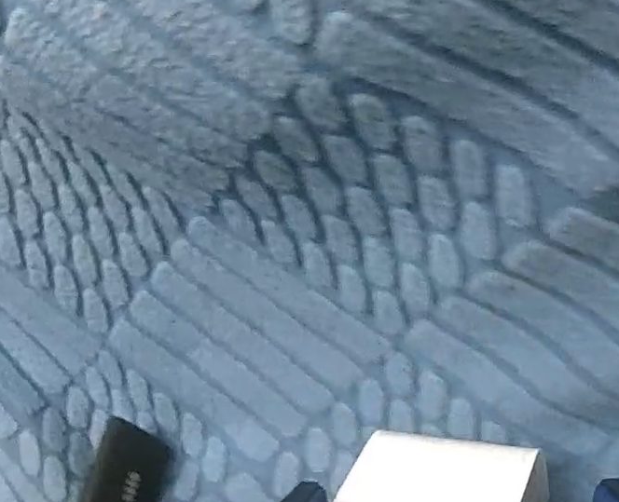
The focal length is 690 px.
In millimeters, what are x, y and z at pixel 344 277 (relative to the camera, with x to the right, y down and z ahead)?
(9, 7, 183)

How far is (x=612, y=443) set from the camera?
0.160 metres

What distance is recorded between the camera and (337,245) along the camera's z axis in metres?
0.178

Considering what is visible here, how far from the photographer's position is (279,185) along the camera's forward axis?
172 mm

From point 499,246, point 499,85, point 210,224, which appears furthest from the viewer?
point 210,224

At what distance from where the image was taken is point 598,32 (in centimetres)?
11.5

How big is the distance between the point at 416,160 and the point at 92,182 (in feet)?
0.332

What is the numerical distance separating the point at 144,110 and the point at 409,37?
0.236 feet

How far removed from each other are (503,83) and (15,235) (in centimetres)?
16.2

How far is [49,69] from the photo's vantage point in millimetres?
170

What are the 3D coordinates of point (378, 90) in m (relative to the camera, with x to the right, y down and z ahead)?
(0.014, -0.034, 0.142)

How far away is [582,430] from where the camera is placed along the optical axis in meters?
0.163

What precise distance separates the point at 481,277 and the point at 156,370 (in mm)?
115

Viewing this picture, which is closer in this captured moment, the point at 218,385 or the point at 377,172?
the point at 377,172

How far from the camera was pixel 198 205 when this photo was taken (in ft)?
0.629

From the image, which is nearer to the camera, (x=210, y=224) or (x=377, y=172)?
(x=377, y=172)

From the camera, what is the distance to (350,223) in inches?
6.75

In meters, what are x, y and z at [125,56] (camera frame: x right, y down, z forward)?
(-0.046, -0.047, 0.160)

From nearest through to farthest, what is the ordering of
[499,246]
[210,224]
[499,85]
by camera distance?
1. [499,85]
2. [499,246]
3. [210,224]

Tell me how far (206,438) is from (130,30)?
0.129m

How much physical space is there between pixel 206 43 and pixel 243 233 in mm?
59

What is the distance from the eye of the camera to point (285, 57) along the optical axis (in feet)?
0.475

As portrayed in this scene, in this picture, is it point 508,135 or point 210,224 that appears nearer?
point 508,135
